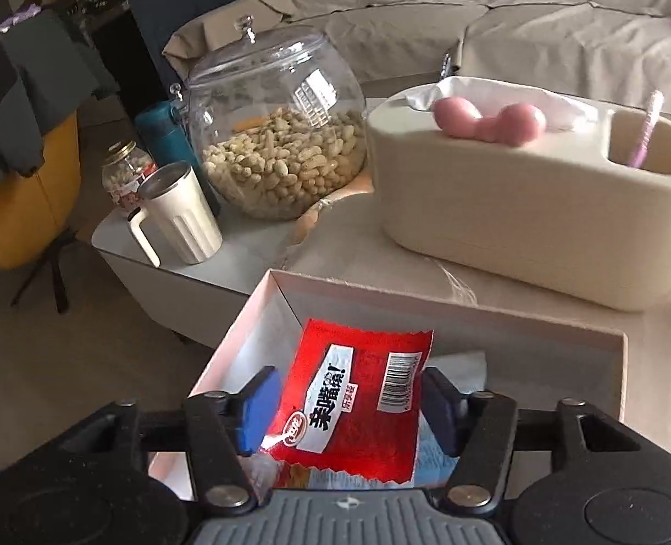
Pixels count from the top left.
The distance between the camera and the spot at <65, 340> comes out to 1222 millimetres.
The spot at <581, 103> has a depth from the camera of 213 millimetres.
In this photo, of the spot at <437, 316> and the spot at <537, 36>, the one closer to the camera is the spot at <437, 316>.
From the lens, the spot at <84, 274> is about 1457 millimetres away.
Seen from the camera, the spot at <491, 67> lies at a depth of 1110 millimetres.
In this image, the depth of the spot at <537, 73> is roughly 1049 millimetres.
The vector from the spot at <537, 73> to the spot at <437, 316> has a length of 1205 millimetres.
